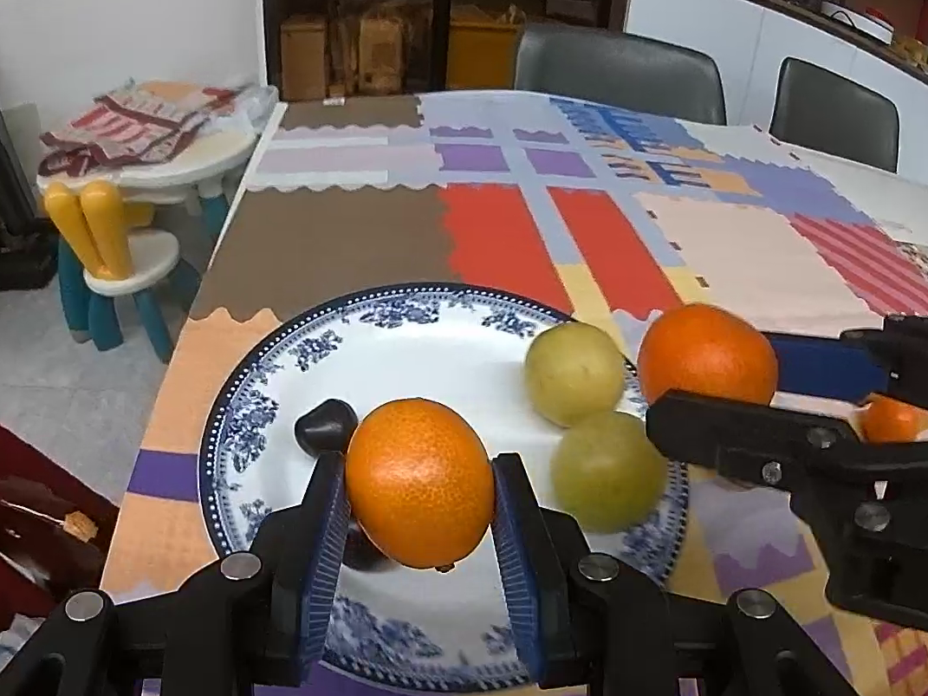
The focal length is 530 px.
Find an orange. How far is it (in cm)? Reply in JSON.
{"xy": [419, 493], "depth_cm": 9.9}
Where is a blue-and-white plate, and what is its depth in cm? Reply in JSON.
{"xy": [286, 385], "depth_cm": 25.3}
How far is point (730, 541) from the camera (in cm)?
20.2
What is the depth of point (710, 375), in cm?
12.8
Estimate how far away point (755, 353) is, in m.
0.127
